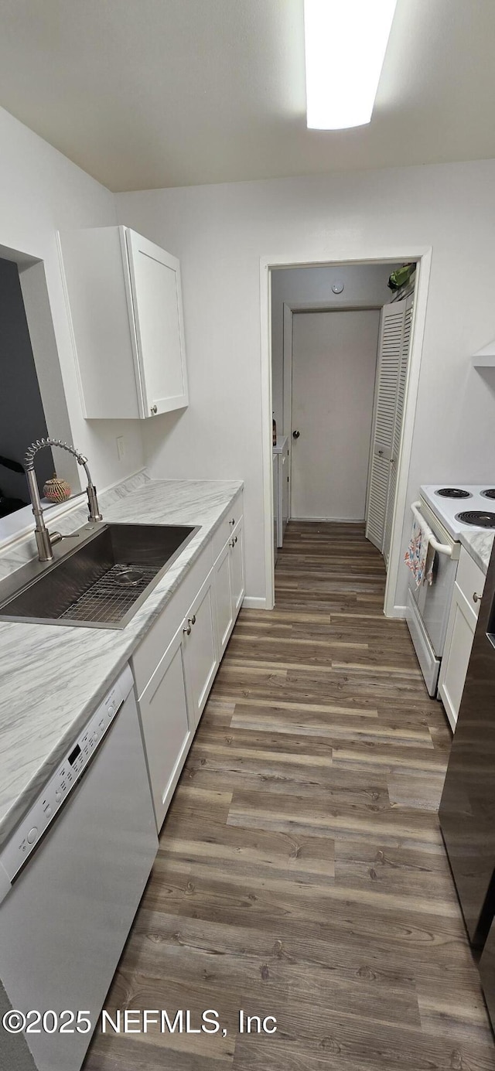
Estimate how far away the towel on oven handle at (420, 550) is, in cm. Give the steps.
Edge pixels: (421, 526), (416, 586)
Actual size ≈ 29.7 cm
Size in pixels = √((421 − 416)² + (586 − 526)²) = 60 px
Focal length ≈ 470 px
Depth = focal length × actual size ÷ size in pixels = 470 × 29.7 ÷ 60 = 232.7 cm
